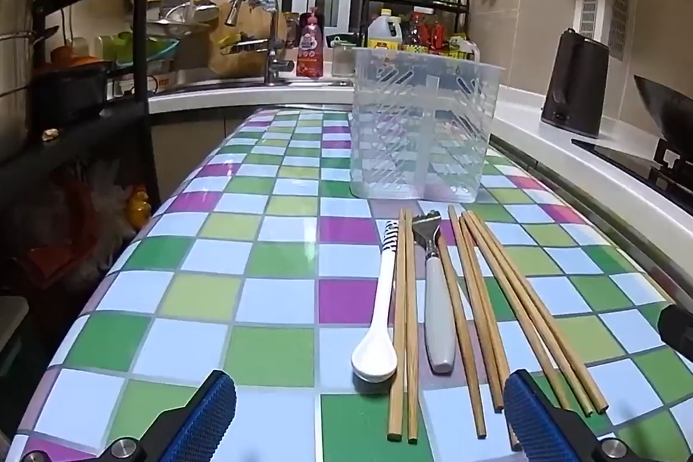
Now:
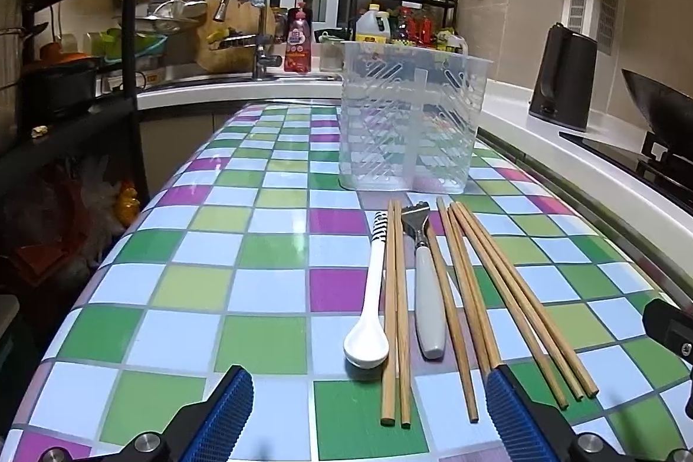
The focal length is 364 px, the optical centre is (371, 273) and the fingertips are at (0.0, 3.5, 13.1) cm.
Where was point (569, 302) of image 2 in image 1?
[580, 315]
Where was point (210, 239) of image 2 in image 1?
[219, 247]
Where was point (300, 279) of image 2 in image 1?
[309, 290]
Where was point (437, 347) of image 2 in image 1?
[446, 361]
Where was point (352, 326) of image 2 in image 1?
[360, 339]
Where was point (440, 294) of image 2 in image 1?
[451, 306]
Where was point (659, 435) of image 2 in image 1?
[668, 449]
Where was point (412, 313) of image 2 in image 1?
[422, 325]
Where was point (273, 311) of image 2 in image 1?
[281, 322]
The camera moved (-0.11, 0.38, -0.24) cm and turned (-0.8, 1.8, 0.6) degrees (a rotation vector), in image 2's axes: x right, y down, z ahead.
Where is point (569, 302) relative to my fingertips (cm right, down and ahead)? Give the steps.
In image 1: (580, 315)
Lens distortion: too large to triangulate
Depth ≈ 23.8 cm
Right of the camera ≈ 14.5 cm
Down from the camera ≈ 2.2 cm
From the fingertips = (right, down, depth) − fingertips = (14.5, 2.2, 23.8) − (0.0, 3.5, 13.1) = (14.5, -1.3, 10.7) cm
Between the fingers? no
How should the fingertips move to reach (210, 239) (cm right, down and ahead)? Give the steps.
In image 1: (219, 247)
Lens distortion: small
Without the rotation = (219, 247) rotated by (0.8, -1.8, -0.6) degrees = (205, 243)
Disparity in x = 205 − 210 = -5 px, too small to triangulate
Depth ≈ 26.1 cm
Right of the camera ≈ -12.5 cm
Down from the camera ≈ -2.6 cm
From the fingertips = (right, down, depth) − fingertips = (-12.5, -2.6, 26.1) − (0.0, 3.5, 13.1) = (-12.5, -6.1, 13.0) cm
Between the fingers? no
